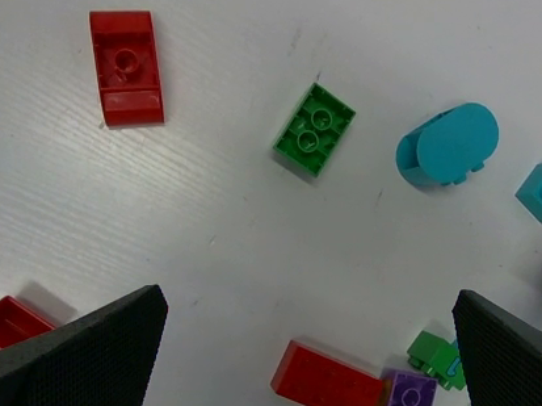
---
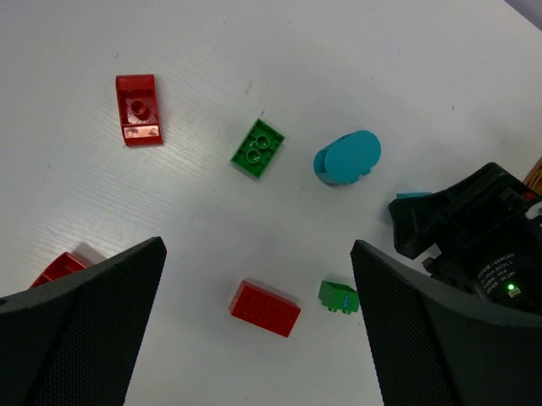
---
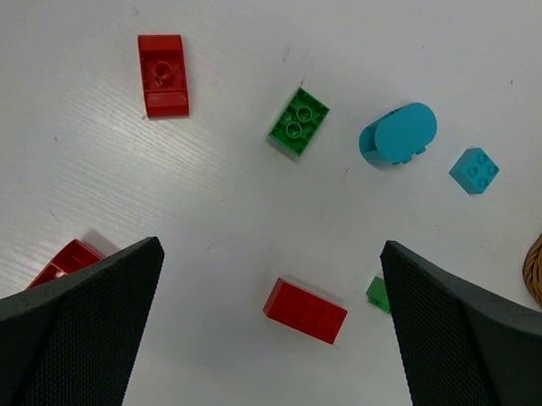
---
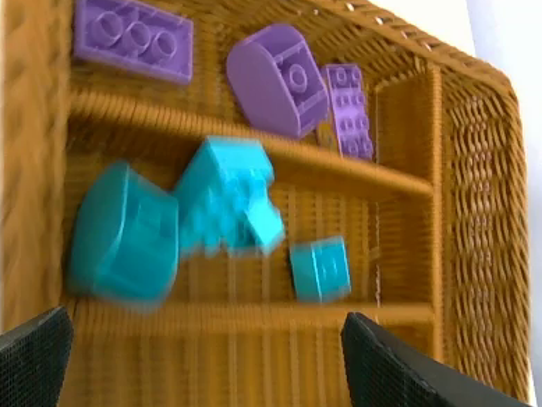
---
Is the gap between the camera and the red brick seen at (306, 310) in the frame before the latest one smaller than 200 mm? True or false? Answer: False.
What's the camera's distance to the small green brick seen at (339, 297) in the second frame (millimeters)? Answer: 323
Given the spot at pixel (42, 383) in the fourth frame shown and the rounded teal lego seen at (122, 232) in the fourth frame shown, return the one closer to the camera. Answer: spot at pixel (42, 383) in the fourth frame shown
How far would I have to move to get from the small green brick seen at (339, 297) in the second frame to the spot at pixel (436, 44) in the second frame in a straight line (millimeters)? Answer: 295
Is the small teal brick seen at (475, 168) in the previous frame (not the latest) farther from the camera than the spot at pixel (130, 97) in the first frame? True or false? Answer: True.
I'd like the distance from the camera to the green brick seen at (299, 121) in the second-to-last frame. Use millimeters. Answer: 312
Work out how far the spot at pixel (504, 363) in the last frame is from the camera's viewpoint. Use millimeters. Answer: 432
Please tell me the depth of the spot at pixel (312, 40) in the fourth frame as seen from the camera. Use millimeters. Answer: 358
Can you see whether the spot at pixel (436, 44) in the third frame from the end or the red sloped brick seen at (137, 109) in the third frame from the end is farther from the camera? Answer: spot at pixel (436, 44) in the third frame from the end
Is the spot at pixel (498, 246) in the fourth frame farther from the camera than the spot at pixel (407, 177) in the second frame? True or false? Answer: True.
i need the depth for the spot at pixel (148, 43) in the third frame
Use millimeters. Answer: 285
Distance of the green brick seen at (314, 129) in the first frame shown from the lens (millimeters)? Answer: 309
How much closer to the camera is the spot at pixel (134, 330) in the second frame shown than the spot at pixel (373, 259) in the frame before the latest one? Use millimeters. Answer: 229
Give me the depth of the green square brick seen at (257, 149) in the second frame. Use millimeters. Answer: 310
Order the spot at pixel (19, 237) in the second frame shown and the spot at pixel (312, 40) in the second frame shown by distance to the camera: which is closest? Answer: spot at pixel (19, 237) in the second frame shown
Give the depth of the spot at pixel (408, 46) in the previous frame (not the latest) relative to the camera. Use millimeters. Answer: 352
